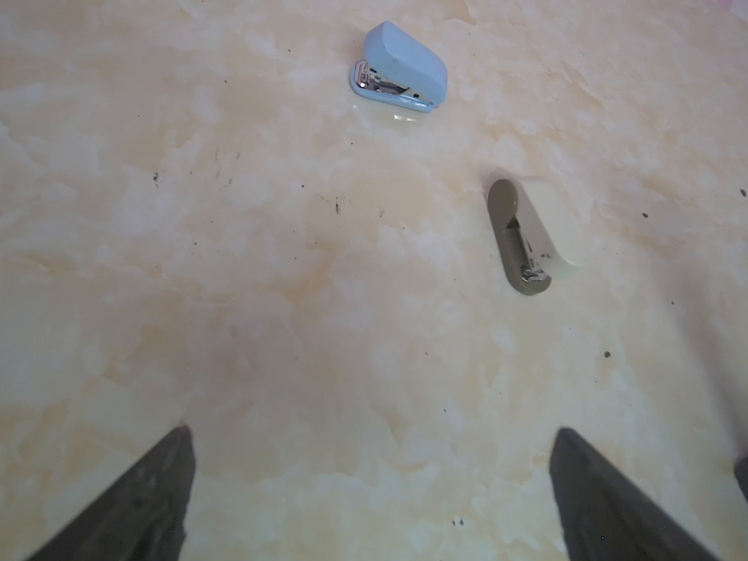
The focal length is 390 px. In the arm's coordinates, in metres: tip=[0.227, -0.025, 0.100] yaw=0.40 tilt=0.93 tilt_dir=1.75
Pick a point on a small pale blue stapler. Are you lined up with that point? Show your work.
Small pale blue stapler: at (401, 71)
Going straight down, the gripper lands at: (305, 438)
Offset right in the image ≈ 0.042 m
Offset up in the image ≈ 0.185 m
Image right, in the arm's axes = (cos(yaw), sin(yaw)) = (cos(0.40), sin(0.40)) = (0.921, 0.389)
Image up, in the arm's axes = (-sin(yaw), cos(yaw)) = (-0.389, 0.921)
Move = offset right * image right + offset up * image up = 0.042 * (0.921, 0.389) + 0.185 * (-0.389, 0.921) = (-0.033, 0.187) m
Goal = tip + move = (0.227, -0.025) + (-0.033, 0.187) = (0.194, 0.162) m
Length of the move = sqrt((-0.033)^2 + 0.187^2) = 0.190 m
Lined up (within 0.02 m)? 0.190 >= 0.02, so no
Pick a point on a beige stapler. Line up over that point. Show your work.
Beige stapler: at (532, 222)
Going straight down, the gripper lands at: (305, 438)
Offset right in the image ≈ 0.116 m
Offset up in the image ≈ 0.100 m
Image right, in the arm's axes = (cos(yaw), sin(yaw)) = (cos(0.40), sin(0.40)) = (0.921, 0.389)
Image up, in the arm's axes = (-sin(yaw), cos(yaw)) = (-0.389, 0.921)
Move = offset right * image right + offset up * image up = 0.116 * (0.921, 0.389) + 0.100 * (-0.389, 0.921) = (0.068, 0.137) m
Goal = tip + move = (0.227, -0.025) + (0.068, 0.137) = (0.295, 0.112) m
Length of the move = sqrt(0.068^2 + 0.137^2) = 0.153 m
Lined up to begin with (within 0.02 m)? 0.153 >= 0.02, so no
